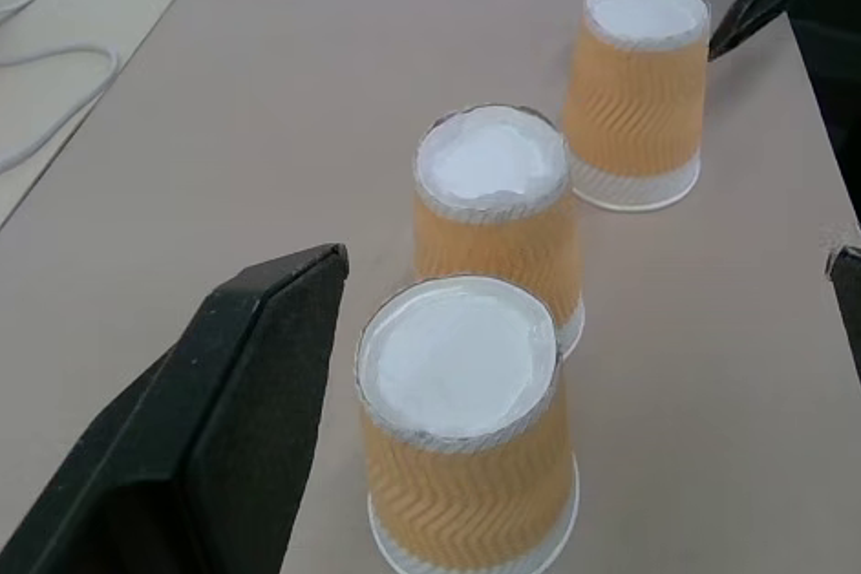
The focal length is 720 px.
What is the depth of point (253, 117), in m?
0.37
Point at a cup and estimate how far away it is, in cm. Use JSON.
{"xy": [633, 112], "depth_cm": 29.6}
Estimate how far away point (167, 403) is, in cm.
6.3
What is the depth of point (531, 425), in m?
0.17
